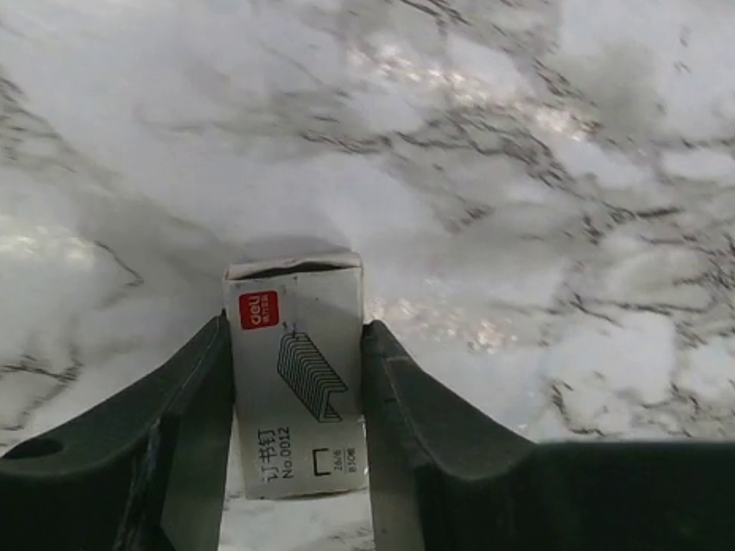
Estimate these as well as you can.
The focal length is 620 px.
[INFO] 3D dist the surface at (487, 167) to the surface at (498, 168): 0.003 m.
[INFO] line length the surface at (495, 160) to the surface at (490, 167): 0.002 m.
[INFO] more distant of the surface at (495, 160) / the surface at (106, 56): The surface at (495, 160).
[INFO] distance from camera to the surface at (490, 167): 0.154 m.
[INFO] measured depth of the surface at (357, 380): 0.144 m.
